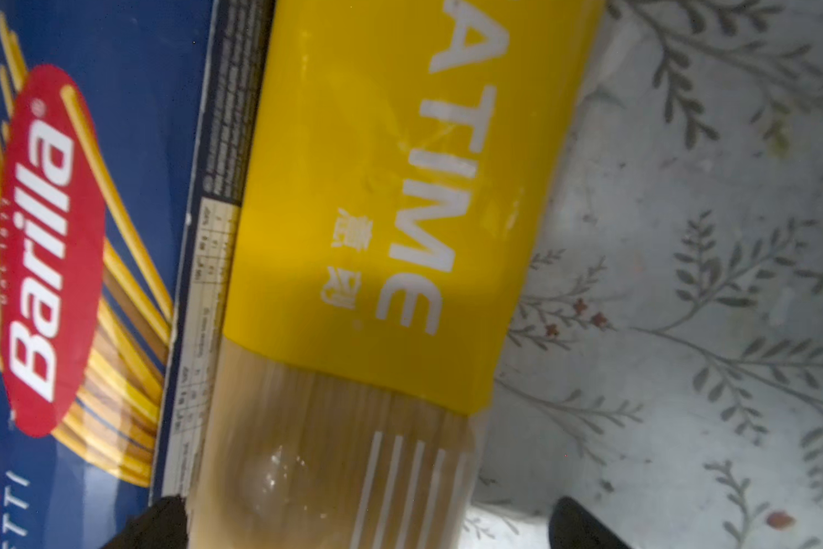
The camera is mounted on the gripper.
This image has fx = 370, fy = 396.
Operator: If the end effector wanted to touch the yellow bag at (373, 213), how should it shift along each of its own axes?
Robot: Right by 0.3 cm, up by 6.7 cm, forward by 2.5 cm
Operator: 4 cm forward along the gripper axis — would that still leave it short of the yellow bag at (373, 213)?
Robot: Nope
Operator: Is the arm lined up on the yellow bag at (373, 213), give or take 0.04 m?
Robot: Nope
